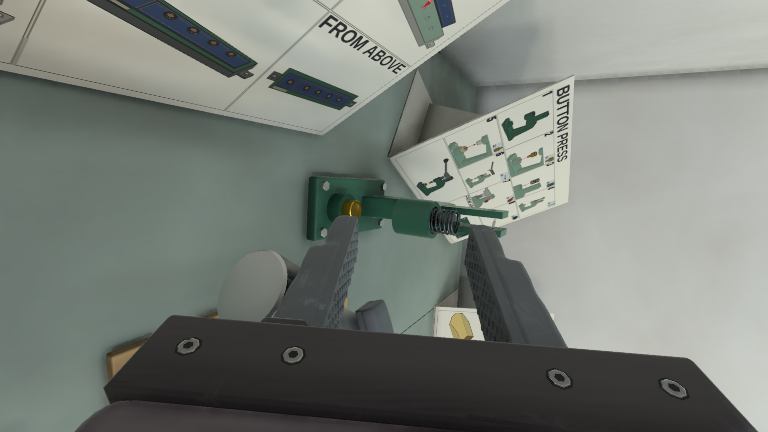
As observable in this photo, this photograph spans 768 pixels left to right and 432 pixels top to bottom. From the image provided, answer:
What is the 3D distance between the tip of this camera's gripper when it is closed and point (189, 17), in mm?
191

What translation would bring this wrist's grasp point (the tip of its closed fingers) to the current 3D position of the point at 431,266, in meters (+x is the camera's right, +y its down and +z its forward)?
(0.100, 0.109, 0.683)

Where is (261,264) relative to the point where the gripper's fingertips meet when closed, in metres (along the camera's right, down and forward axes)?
(-0.059, 0.007, -0.029)

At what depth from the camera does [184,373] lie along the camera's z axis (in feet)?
0.209

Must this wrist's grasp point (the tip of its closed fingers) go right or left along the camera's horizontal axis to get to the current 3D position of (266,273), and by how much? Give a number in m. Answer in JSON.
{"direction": "left", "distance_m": 0.056}

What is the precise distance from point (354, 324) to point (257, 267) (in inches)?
2.49

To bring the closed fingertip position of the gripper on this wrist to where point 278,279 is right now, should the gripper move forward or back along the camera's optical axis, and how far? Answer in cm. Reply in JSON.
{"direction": "back", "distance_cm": 3.6}

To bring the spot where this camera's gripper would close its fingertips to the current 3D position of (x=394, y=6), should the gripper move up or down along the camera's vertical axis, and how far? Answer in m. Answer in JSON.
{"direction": "up", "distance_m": 0.173}

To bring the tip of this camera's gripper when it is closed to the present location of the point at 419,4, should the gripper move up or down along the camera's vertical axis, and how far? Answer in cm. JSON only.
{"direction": "up", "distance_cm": 17.9}

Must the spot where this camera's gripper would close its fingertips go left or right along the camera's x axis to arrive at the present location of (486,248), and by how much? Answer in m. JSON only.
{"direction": "right", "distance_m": 0.027}

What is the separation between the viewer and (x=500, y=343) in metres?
0.074

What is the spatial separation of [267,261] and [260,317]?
2.1cm

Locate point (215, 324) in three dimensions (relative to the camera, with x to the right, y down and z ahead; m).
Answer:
(-0.036, 0.023, 0.075)

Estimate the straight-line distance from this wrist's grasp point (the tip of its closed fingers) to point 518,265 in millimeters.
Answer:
51

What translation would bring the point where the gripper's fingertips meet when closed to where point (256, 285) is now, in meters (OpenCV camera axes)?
(-0.059, 0.015, -0.033)

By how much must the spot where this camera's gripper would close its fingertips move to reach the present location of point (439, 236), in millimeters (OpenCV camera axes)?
(123, 39, 709)

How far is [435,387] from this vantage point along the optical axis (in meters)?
0.063

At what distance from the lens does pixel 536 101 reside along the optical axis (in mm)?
549

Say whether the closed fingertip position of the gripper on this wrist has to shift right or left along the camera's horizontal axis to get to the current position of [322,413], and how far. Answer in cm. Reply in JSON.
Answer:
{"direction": "left", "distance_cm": 2.3}

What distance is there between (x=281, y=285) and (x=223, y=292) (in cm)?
2.7
